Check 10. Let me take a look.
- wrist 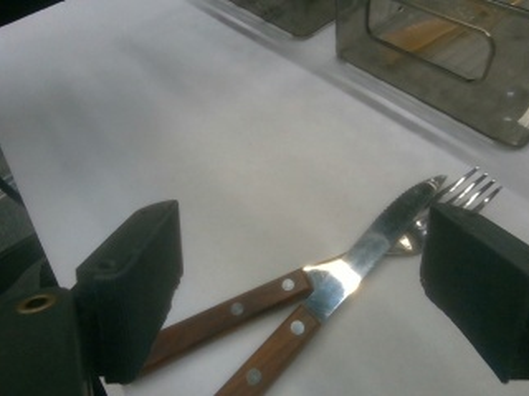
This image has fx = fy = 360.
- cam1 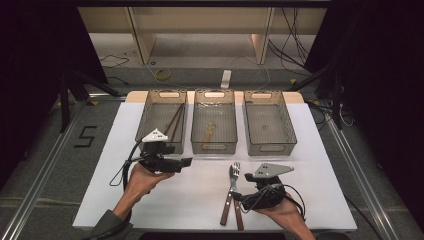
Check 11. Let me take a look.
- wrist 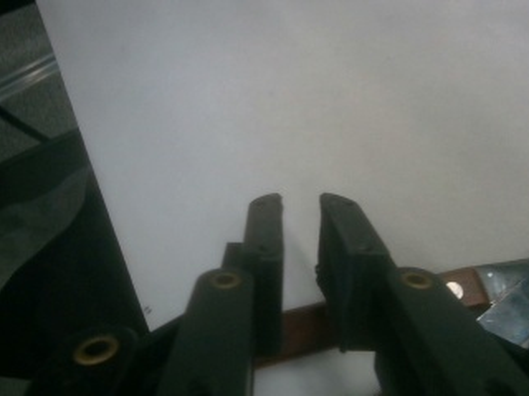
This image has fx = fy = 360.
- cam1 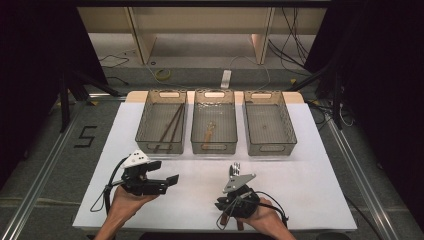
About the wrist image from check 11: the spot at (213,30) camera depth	18.7cm
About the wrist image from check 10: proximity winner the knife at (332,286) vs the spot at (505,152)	the knife at (332,286)
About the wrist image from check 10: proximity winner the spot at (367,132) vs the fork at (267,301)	the fork at (267,301)
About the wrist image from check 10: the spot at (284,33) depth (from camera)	31.3cm
